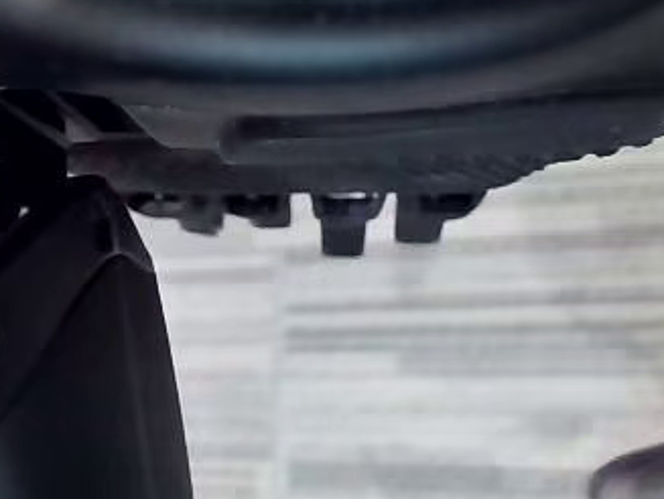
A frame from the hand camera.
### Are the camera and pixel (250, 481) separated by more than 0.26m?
yep

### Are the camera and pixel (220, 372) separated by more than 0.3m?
yep

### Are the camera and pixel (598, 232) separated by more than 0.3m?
yep

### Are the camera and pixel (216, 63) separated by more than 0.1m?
nope

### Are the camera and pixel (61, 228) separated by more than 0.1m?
nope

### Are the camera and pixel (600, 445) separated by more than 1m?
nope

